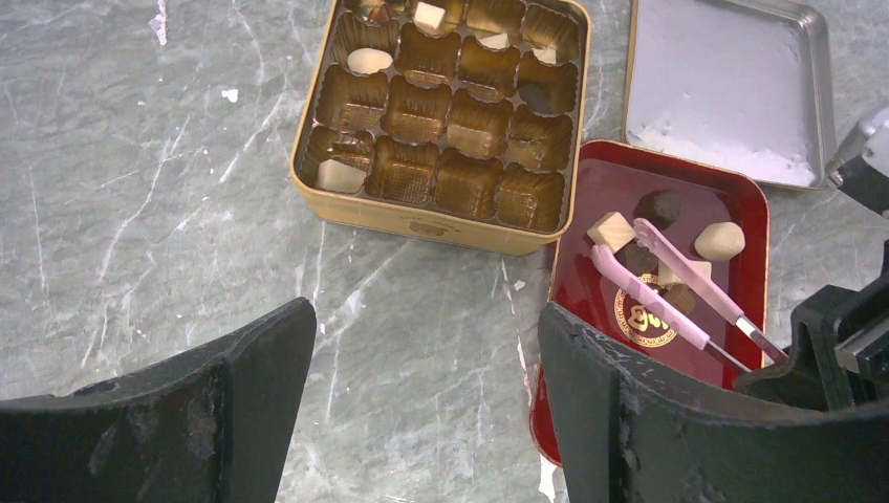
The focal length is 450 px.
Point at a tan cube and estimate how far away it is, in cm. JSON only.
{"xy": [609, 230], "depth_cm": 33.6}
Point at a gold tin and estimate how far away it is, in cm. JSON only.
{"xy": [419, 222], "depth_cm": 30.1}
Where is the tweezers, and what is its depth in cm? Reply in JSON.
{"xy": [655, 303], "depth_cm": 31.6}
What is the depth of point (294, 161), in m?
0.274
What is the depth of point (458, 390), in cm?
31.7
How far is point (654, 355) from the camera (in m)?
0.337
